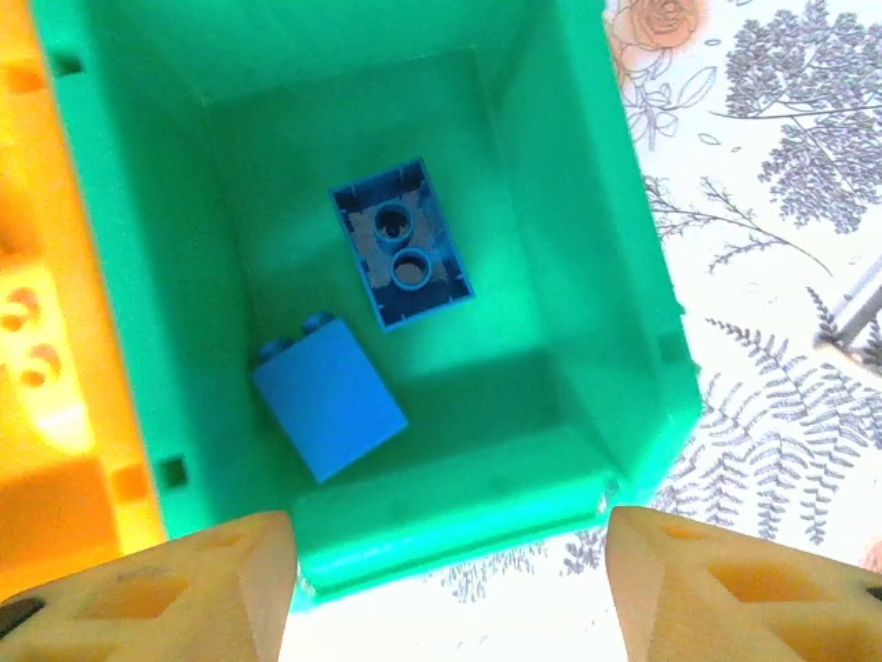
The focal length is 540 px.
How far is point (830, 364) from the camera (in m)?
0.21
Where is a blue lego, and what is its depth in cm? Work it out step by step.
Location: (390, 213)
Edges: (376, 175), (427, 311)
Size in the image = √((427 − 376)² + (311 − 175)²) = 145 px
Real size ≈ 4.6 cm
Depth = focal length × real size / size in the image = 540 × 4.6 / 145 = 17.1 cm
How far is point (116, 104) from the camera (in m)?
0.12
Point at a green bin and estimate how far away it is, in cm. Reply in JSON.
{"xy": [218, 116], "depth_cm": 18.6}
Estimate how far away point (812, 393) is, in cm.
20.8
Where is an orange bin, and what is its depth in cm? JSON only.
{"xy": [77, 495], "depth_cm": 18.2}
